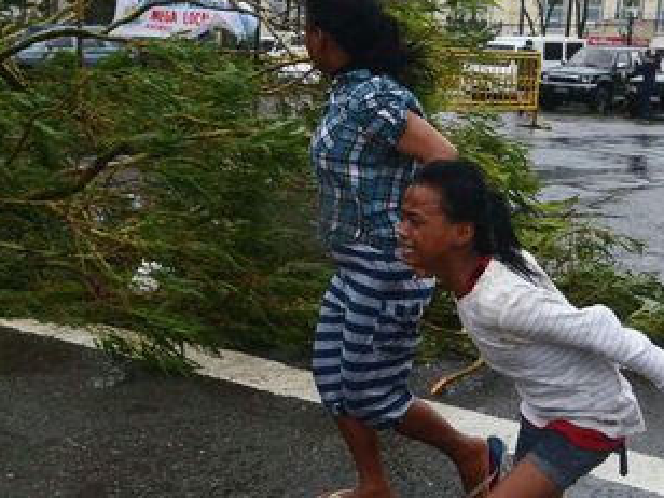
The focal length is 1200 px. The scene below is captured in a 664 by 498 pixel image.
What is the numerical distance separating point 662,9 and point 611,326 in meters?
80.7

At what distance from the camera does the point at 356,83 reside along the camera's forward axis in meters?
3.61

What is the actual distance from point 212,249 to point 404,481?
185 centimetres

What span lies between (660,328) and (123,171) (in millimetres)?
2810

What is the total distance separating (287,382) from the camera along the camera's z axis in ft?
17.9

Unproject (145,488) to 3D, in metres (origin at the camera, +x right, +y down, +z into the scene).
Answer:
(-0.65, 0.84, 4.20)

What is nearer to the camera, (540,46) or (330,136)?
(330,136)

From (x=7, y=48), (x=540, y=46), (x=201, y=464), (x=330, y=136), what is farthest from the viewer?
(x=540, y=46)

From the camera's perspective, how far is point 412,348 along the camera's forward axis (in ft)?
12.4

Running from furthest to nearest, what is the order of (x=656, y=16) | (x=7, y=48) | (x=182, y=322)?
(x=656, y=16)
(x=7, y=48)
(x=182, y=322)

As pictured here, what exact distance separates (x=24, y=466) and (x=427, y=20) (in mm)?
3175

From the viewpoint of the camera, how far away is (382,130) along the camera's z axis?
3529mm

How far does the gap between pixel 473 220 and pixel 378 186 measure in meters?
0.66

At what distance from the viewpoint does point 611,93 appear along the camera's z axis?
99.3ft

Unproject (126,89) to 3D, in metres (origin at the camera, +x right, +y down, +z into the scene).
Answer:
(-1.07, -0.83, 6.19)

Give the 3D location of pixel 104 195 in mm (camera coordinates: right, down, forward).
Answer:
(-1168, -277, 6136)

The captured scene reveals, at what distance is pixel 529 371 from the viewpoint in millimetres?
3048

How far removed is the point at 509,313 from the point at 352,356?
87 centimetres

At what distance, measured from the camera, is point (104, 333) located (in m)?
5.71

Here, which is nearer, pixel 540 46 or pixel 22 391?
pixel 22 391

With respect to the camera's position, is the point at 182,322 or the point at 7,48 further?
the point at 7,48

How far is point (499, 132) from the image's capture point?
653cm

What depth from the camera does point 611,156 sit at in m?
18.4
